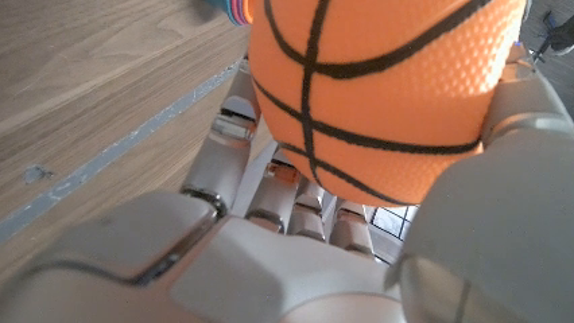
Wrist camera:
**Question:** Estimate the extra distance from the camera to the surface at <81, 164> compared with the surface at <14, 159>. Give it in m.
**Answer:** 0.054 m

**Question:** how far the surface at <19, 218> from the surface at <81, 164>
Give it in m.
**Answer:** 0.058 m

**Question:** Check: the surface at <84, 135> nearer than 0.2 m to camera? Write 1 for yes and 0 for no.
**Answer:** 0

